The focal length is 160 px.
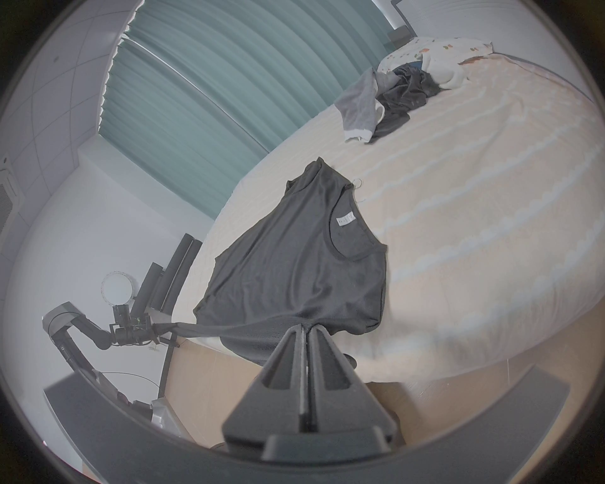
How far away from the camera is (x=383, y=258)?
7.67 inches

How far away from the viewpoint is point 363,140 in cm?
36.3

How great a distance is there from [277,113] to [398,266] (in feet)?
5.846

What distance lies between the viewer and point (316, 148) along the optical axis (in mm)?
592

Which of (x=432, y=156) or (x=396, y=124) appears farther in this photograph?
(x=396, y=124)

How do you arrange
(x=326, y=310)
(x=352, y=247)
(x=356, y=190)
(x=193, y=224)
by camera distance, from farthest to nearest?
(x=193, y=224), (x=356, y=190), (x=352, y=247), (x=326, y=310)

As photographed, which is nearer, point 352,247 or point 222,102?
point 352,247

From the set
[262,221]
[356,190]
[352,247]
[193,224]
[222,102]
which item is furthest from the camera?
[193,224]

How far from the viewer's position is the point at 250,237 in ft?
1.638

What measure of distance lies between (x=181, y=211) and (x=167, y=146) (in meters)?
1.039

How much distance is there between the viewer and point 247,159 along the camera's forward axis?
70.89 inches

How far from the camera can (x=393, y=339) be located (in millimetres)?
143

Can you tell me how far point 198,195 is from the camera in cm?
227.9

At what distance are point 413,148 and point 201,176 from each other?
250.6 centimetres

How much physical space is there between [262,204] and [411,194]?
1.755 feet

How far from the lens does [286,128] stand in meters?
1.473

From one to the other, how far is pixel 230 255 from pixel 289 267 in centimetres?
34.4

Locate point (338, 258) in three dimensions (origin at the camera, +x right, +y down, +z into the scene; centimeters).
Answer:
(5.6, 2.5, 24.2)

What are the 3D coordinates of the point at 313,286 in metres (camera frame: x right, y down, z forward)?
(0.018, 0.067, 0.242)

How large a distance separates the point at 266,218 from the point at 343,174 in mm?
259

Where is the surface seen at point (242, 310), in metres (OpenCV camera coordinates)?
(-0.128, 0.148, 0.327)

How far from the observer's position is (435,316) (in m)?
0.126
